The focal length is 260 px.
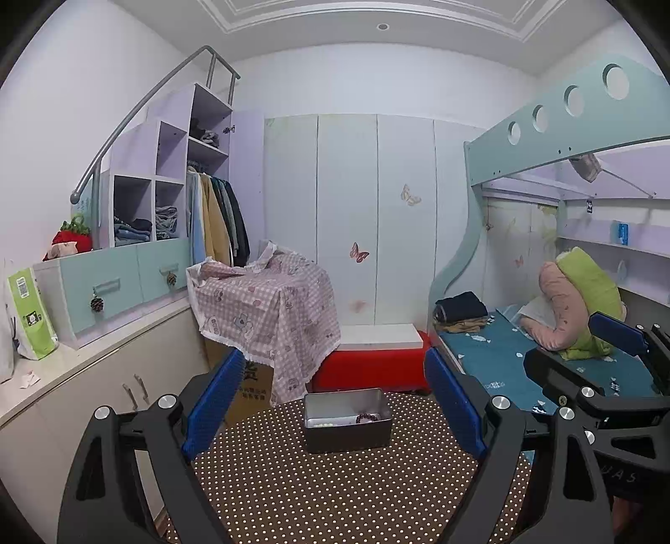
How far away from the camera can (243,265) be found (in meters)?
1.559

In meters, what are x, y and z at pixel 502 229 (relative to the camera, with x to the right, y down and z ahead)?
(1.211, -0.373, 1.584)

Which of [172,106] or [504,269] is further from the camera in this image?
[504,269]

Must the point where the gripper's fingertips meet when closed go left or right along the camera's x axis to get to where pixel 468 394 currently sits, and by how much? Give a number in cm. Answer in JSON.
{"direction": "right", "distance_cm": 4.5}

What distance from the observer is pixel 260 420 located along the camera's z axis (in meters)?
0.456

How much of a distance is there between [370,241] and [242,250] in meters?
0.832

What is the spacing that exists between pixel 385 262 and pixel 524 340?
1060 millimetres

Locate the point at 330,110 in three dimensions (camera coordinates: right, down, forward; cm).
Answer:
(-4.1, -118.4, 153.1)

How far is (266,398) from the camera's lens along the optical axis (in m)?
1.136

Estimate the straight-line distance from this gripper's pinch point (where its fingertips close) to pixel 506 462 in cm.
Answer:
9.9

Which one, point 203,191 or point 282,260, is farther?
point 282,260

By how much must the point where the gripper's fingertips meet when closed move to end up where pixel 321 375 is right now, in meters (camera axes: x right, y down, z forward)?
(-0.087, 0.546, 1.373)

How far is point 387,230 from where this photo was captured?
5.492ft

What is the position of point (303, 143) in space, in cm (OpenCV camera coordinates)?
(-22.3, -93.2, 158.6)

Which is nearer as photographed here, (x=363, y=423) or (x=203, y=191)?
(x=363, y=423)

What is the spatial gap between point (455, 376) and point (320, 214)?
167.1 cm

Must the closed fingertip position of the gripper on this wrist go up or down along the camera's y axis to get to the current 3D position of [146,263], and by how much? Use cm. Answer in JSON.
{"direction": "up", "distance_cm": 10.2}

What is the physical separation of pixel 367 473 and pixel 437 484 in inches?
4.47

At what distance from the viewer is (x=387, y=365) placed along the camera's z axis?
1472mm

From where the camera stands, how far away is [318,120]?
1546mm

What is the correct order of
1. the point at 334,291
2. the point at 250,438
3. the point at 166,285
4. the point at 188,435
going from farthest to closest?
the point at 334,291, the point at 166,285, the point at 250,438, the point at 188,435

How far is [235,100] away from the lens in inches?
60.00

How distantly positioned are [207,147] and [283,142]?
1.768ft

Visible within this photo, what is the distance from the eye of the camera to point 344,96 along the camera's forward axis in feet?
4.918

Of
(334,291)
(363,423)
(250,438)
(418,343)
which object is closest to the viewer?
(363,423)

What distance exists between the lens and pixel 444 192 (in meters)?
1.585

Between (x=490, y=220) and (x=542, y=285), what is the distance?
596 mm
